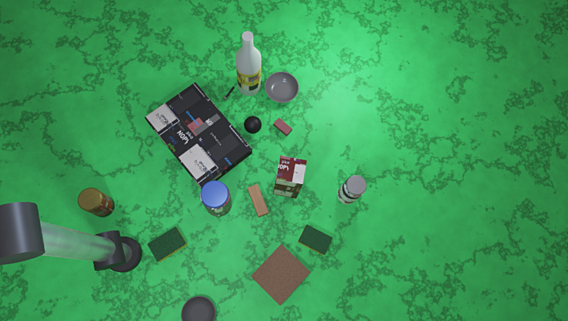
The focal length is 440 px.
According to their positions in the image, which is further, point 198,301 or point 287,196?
point 287,196

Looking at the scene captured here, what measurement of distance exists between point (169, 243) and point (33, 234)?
0.577m

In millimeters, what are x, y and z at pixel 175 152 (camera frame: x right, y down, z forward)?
(-327, -23, 1328)

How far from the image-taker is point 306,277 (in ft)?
4.268

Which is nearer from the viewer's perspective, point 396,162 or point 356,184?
point 356,184

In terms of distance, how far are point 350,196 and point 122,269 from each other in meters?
0.678

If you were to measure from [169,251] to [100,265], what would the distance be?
216 millimetres

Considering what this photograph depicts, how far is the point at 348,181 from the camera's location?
4.070 feet

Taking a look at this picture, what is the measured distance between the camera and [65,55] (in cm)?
144.9

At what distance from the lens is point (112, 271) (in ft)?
4.169

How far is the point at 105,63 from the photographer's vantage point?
144.9 cm

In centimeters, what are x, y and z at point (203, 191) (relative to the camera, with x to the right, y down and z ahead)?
(-21.9, 8.5, 120.0)

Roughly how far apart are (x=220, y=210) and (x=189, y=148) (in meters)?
0.231

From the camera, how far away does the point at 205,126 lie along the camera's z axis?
1.357m

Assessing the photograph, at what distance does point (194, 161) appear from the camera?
4.344 ft

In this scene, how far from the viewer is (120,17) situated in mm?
1499

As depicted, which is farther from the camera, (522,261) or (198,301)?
(522,261)
